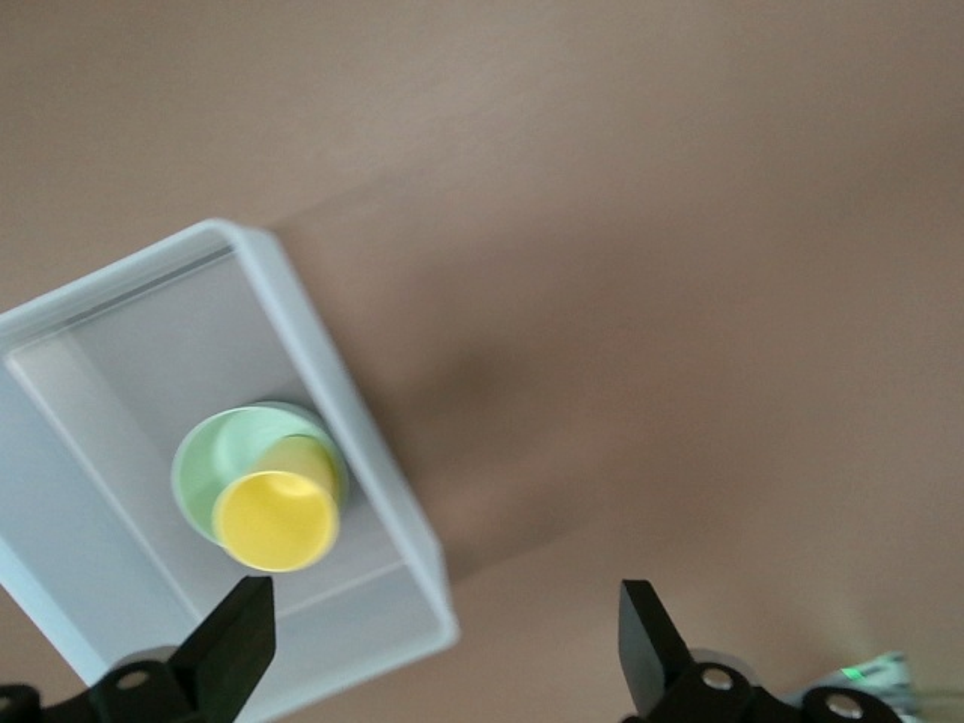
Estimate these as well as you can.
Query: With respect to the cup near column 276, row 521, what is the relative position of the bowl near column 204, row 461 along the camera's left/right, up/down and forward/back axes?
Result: Left 6.9 cm, up 3.6 cm, forward 3.8 cm.
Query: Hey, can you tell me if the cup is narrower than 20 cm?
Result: Yes.
